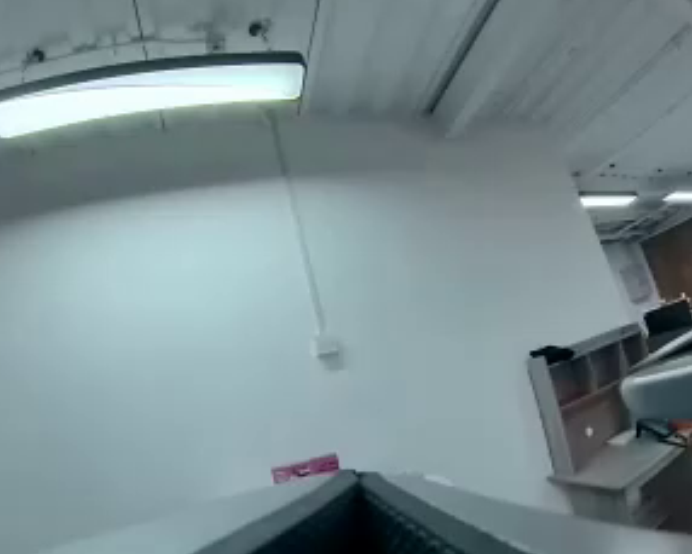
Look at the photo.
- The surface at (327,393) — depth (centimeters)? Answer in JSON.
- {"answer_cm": 142}
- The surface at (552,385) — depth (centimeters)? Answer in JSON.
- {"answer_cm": 153}
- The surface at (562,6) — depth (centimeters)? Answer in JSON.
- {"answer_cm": 140}
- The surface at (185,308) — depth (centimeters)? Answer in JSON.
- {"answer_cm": 141}
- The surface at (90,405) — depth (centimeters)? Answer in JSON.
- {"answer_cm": 119}
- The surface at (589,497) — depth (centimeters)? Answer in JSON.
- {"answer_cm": 133}
